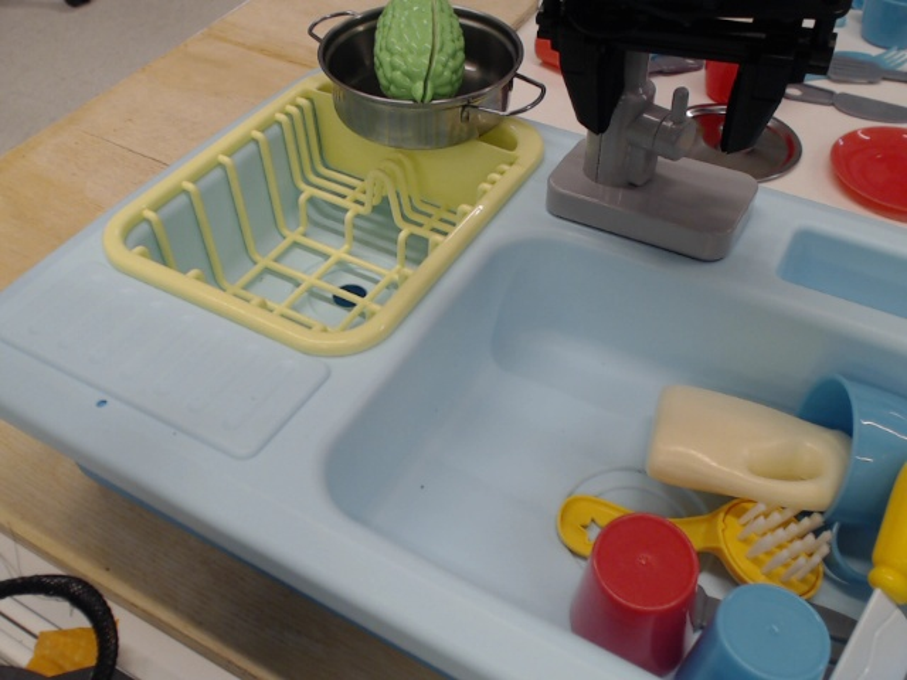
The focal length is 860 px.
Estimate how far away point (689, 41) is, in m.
0.293
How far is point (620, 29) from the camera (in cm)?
29.9
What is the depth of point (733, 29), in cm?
28.9
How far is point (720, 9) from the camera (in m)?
0.271
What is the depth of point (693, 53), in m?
0.297
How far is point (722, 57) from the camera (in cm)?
29.4
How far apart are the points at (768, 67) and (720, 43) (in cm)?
2.0
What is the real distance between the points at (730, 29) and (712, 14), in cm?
2.1
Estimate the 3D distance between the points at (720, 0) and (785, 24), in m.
0.025
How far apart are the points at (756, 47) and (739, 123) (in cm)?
3.0
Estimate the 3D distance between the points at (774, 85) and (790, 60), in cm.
1.1
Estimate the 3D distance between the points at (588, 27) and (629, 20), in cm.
1.4
